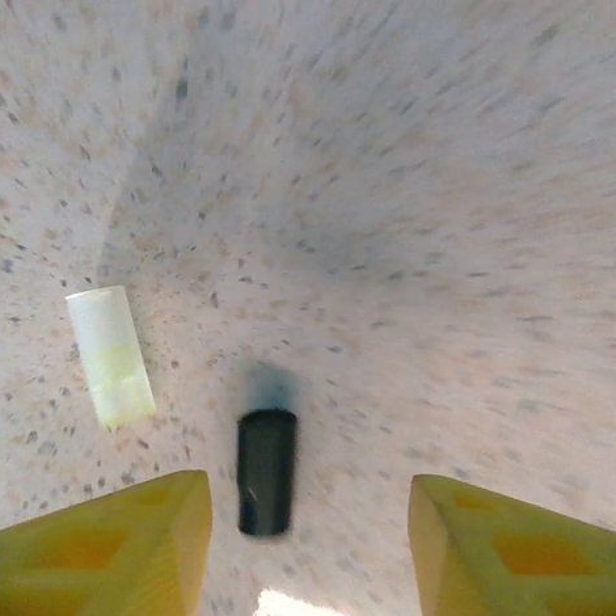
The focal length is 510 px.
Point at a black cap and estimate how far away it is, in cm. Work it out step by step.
Pixel: (266, 469)
Endpoints: (267, 409), (267, 536)
Size in the image = 536 - 409 = 127 px
Real size ≈ 3.3 cm
Distance from the camera = focal length * real size / size in the image = 510 * 3.3 / 127 = 13.3 cm
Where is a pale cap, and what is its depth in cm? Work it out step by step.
Pixel: (110, 357)
Endpoints: (94, 290), (128, 422)
Size in the image = sqrt((128 - 94)^2 + (422 - 290)^2) = 136 px
Real size ≈ 3.8 cm
Distance from the camera = focal length * real size / size in the image = 510 * 3.8 / 136 = 14.2 cm
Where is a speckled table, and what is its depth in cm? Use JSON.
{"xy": [472, 197], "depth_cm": 13.5}
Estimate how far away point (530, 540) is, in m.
0.069
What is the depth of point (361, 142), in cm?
13.6
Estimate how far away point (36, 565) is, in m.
0.063
